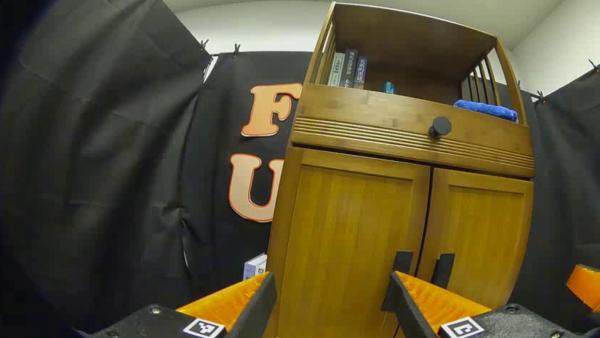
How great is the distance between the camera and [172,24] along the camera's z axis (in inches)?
31.52

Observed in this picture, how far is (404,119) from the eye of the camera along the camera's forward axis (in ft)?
1.321

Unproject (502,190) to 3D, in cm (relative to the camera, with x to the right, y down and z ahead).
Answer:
(39.6, 5.3, 32.3)

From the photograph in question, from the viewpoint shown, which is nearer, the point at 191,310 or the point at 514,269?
the point at 191,310

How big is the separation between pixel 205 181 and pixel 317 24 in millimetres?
1567

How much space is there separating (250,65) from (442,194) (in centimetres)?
116.4

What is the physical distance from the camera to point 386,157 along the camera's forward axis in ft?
1.313

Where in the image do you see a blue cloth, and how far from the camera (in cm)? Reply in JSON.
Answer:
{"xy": [486, 109], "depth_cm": 39.3}

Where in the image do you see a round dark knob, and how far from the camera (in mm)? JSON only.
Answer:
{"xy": [440, 126], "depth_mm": 349}

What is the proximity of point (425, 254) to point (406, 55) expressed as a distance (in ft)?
2.638

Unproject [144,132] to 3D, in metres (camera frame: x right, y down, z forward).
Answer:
(-0.687, -0.169, 0.829)

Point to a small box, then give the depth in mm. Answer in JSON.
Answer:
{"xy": [255, 266], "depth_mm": 575}

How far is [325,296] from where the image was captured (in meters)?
0.364

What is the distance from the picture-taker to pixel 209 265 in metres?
1.003

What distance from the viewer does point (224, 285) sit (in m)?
0.962

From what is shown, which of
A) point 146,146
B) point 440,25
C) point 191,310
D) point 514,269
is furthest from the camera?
point 146,146

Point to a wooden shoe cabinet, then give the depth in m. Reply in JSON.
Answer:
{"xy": [408, 137], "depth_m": 0.392}

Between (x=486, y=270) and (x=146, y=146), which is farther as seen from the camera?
(x=146, y=146)

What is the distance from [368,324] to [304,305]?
134 millimetres

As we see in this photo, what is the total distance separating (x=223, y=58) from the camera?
3.907 ft

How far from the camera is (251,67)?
111.2cm
